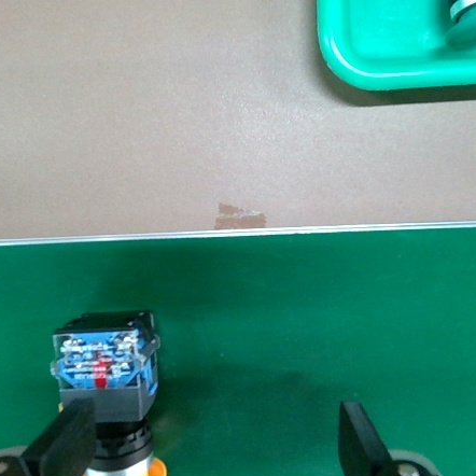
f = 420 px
The left-right offset of the green tray near (378, 43) with respect to the end effector is 8.4 cm right.
The camera is separated from the green tray near (378, 43) by 23.1 cm.
